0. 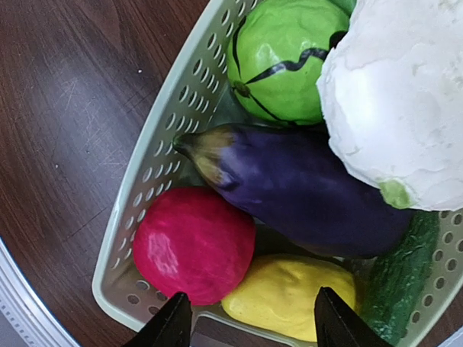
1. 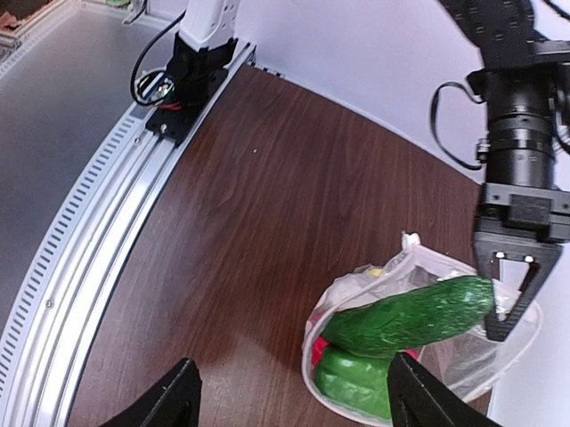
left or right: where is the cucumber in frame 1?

right

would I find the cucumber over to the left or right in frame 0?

right

